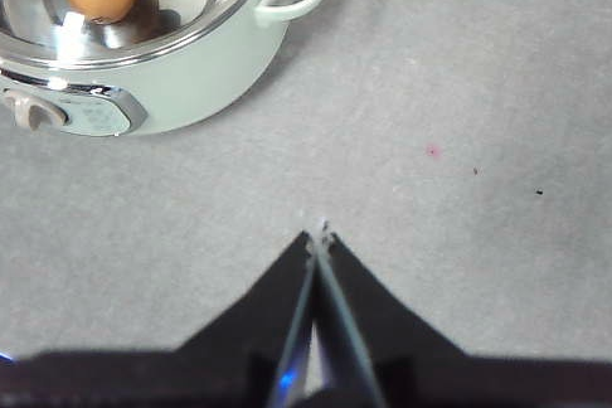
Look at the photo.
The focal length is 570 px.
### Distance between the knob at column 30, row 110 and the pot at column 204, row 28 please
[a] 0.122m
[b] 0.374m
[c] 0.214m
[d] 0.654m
[a]

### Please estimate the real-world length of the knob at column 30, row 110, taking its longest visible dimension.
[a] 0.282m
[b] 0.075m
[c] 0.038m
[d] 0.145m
[c]

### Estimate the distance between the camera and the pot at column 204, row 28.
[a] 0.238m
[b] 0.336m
[b]

